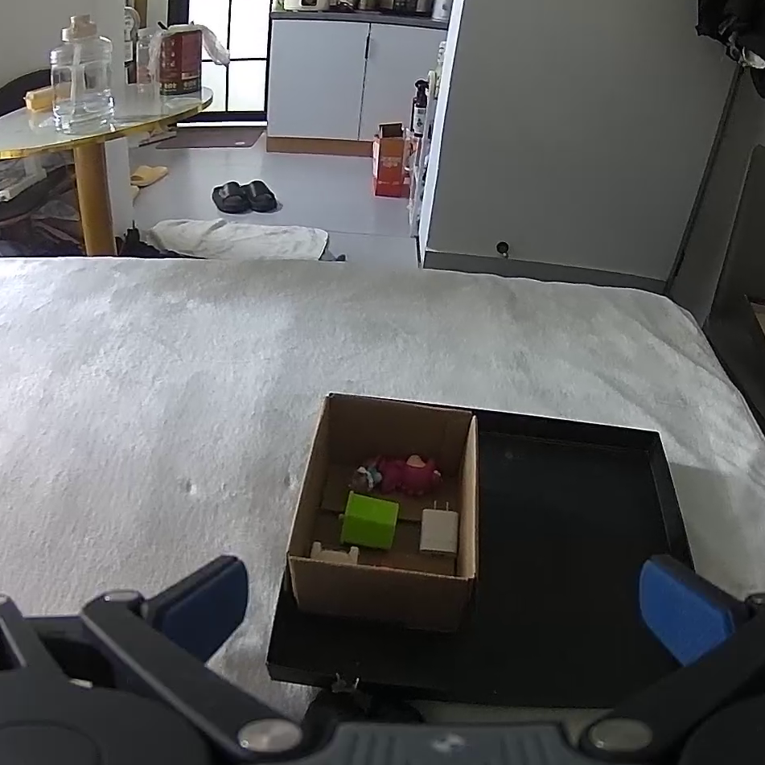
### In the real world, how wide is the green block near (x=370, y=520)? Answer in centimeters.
To grasp the green block near (x=370, y=520), the gripper must open about 5.3 centimeters.

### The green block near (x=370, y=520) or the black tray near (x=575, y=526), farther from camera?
Depth comparison of the green block near (x=370, y=520) and the black tray near (x=575, y=526): the farther is the black tray.

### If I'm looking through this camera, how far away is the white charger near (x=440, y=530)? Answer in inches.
The white charger near (x=440, y=530) sits 23.3 inches from the camera.

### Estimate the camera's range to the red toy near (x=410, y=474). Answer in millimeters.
The estimated depth of the red toy near (x=410, y=474) from the camera is 624 millimeters.

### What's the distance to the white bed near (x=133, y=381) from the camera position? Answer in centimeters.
The white bed near (x=133, y=381) is at a depth of 73.8 centimeters.

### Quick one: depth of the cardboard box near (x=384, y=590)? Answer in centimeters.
The cardboard box near (x=384, y=590) sits 48.2 centimeters from the camera.

